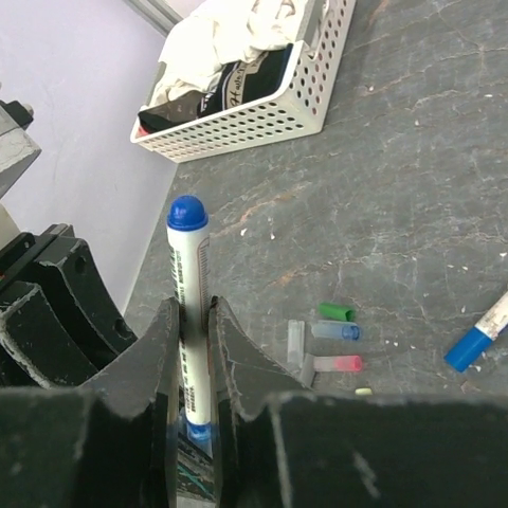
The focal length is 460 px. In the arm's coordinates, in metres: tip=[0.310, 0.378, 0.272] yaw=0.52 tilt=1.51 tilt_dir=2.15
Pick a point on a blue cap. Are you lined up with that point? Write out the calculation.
Blue cap: pixel (188, 217)
Where the gripper would land, going straight down: (474, 433)
Error right in the image ≈ 0.023 m (measured in the arm's xy plane; from this camera angle, the point appears left of the landing spot)
Error up in the image ≈ 0.009 m
Image right, in the arm's axes = (cos(yaw), sin(yaw)) = (cos(0.52), sin(0.52)) = (0.868, 0.497)
Image up, in the arm's axes = (-sin(yaw), cos(yaw)) = (-0.497, 0.868)
Move = error right * image right + error up * image up = 0.023 * (0.868, 0.497) + 0.009 * (-0.497, 0.868) = (0.015, 0.019) m
Goal = tip + move = (0.310, 0.378) + (0.015, 0.019) = (0.325, 0.397) m
Distance to move = sqrt(0.015^2 + 0.019^2) = 0.024 m
Lined up (within 0.02 m)? 0.024 >= 0.02, so no
